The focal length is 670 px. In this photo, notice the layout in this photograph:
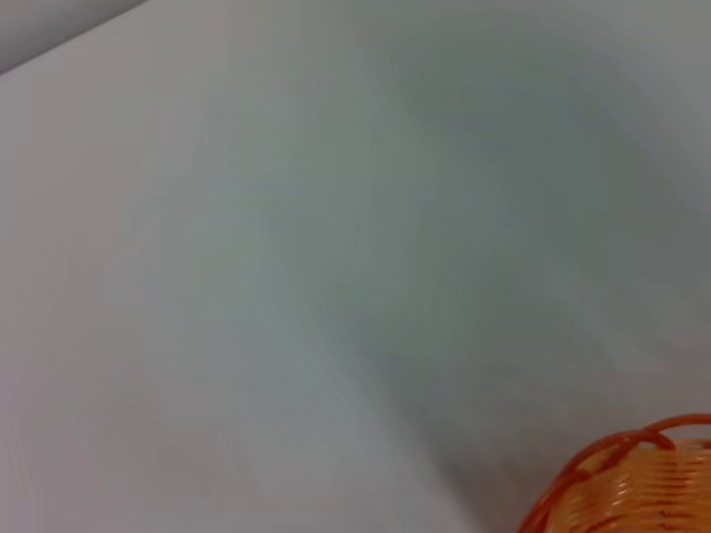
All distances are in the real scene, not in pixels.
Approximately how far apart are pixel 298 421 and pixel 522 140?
0.484 ft

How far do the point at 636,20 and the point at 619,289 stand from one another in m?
0.129

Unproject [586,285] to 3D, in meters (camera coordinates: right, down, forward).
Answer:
(0.092, 0.006, 0.264)

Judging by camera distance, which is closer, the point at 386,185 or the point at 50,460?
the point at 50,460

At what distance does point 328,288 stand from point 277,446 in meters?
0.062

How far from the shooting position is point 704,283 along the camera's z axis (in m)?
0.266

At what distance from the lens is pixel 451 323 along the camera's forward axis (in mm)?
257

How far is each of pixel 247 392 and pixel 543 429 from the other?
0.108m

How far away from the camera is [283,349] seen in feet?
0.830

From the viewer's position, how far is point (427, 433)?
0.243 metres

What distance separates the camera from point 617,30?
305mm

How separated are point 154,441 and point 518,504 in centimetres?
12.9

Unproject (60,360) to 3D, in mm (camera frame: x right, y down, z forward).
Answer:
(-105, 33, 250)

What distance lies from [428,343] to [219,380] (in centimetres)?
7.9

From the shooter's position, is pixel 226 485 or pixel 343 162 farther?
pixel 343 162

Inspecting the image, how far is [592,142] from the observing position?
0.935 feet

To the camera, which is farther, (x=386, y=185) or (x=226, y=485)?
(x=386, y=185)

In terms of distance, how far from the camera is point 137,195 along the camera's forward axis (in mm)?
272

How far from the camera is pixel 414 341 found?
10.02 inches

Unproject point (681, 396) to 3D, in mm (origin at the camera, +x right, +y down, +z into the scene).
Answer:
(122, 47, 251)

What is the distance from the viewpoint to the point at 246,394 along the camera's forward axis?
0.811 feet
